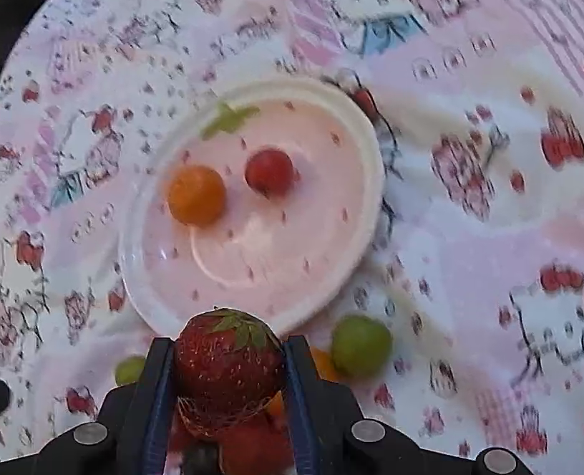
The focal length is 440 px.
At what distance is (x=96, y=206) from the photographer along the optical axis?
1.177ft

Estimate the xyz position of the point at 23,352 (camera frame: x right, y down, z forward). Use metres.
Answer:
(-0.246, 0.108, 0.345)

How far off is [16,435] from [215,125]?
0.31m

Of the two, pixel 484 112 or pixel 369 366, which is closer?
pixel 369 366

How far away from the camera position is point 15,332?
364mm

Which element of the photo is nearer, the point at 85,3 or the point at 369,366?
the point at 369,366

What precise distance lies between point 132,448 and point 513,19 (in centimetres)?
29.7

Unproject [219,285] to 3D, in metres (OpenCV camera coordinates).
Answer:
(-0.049, 0.032, 0.294)

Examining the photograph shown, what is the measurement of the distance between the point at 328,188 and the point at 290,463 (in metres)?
0.17

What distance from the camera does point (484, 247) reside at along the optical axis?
0.22m

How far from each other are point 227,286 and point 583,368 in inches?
8.66

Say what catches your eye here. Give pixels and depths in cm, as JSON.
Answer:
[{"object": "strawberry", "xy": [230, 360], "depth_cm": 10.2}, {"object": "pink Hello Kitty bedspread", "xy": [570, 191], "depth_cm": 19.9}, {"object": "green fruit", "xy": [359, 344], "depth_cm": 20.8}]

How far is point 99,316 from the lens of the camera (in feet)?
1.05

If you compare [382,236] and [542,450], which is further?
[382,236]

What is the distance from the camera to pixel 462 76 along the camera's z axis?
24.5 centimetres

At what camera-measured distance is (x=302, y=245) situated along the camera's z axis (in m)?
0.28

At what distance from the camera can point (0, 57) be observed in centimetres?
53.7

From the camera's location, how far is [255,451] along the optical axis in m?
0.20
